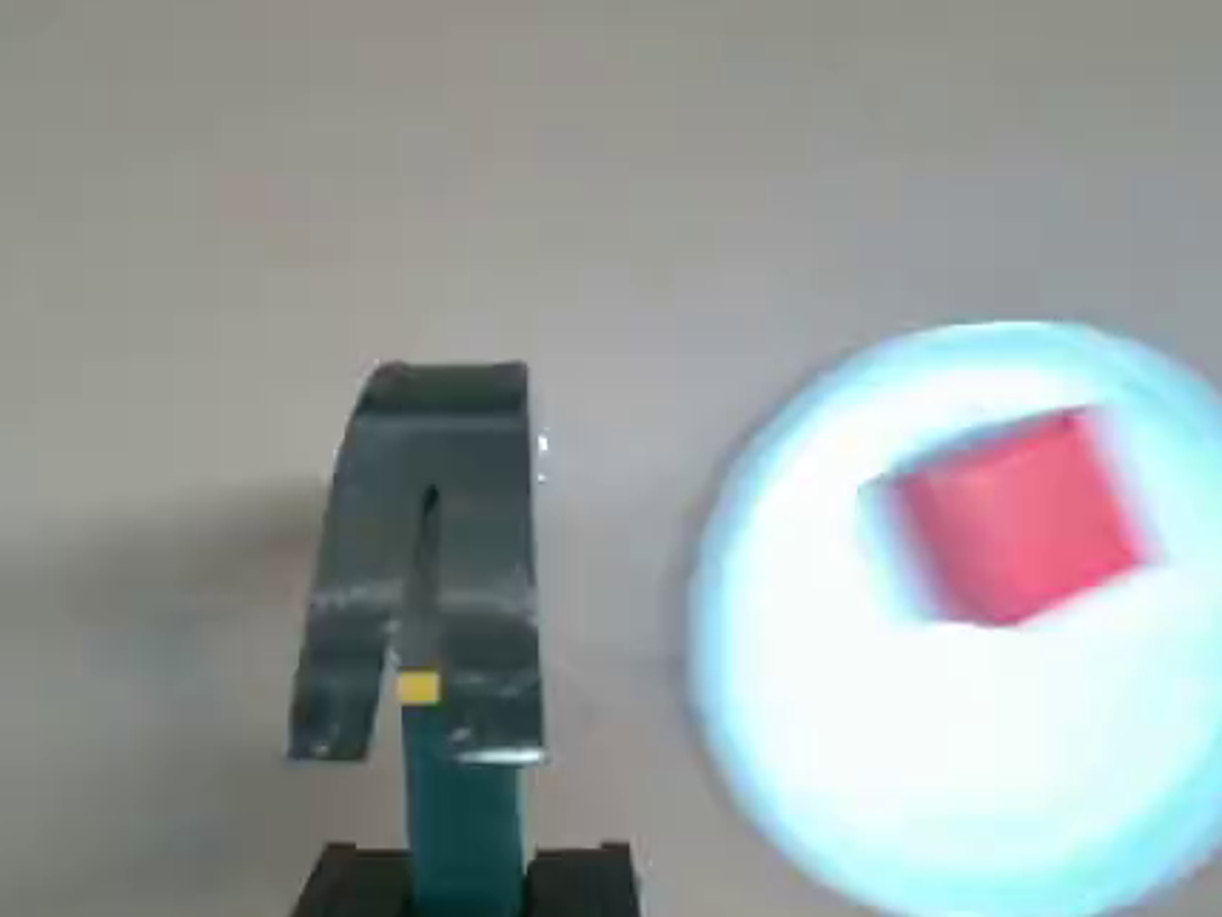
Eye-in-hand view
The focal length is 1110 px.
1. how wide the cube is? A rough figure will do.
about 60 millimetres
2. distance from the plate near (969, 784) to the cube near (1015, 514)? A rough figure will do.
about 95 millimetres
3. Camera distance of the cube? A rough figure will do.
about 300 millimetres
